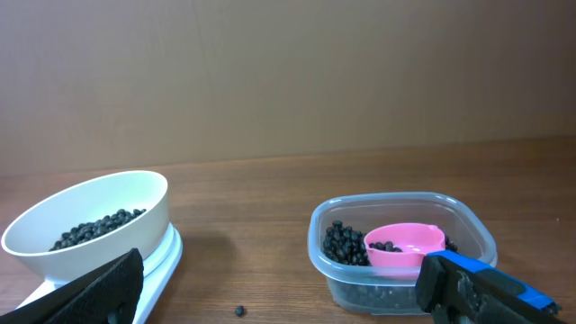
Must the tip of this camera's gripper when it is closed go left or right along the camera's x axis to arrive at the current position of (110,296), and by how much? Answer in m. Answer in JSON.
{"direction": "left", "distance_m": 0.047}

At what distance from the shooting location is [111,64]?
0.600 m

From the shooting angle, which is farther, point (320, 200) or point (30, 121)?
point (30, 121)

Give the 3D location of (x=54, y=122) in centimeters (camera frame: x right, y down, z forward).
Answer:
(-53.7, -9.0, 67.3)

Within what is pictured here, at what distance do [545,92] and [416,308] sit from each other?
1.734ft

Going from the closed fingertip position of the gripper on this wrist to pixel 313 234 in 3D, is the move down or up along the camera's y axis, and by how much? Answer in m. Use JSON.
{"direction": "down", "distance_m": 0.037}

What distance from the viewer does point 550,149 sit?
0.521 m

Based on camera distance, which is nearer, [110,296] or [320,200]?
[110,296]

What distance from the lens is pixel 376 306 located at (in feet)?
0.856

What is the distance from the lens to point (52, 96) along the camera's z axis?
0.645m

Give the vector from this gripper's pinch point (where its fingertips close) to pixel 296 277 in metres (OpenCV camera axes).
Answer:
(0.013, 0.098, 0.238)

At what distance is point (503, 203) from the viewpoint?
0.401m

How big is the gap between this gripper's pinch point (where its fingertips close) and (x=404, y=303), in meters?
0.210

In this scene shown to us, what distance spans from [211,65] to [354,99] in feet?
0.954

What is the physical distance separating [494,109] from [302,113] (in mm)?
371

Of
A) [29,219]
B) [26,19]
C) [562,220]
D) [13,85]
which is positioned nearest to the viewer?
[29,219]

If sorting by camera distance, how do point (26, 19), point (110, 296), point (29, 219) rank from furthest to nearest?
point (26, 19)
point (29, 219)
point (110, 296)

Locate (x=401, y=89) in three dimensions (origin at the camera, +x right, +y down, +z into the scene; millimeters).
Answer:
(225, -139, 561)

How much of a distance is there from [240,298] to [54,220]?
25.7 cm

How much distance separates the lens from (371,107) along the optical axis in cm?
58.2

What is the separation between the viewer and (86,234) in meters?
0.342

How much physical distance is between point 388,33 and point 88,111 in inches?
25.66

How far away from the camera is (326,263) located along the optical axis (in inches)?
9.82

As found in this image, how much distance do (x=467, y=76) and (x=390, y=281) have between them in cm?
47.4

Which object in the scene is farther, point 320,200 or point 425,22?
point 425,22

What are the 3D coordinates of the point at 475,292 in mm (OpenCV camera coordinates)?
(47, 32, 71)

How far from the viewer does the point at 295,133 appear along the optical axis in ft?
2.041
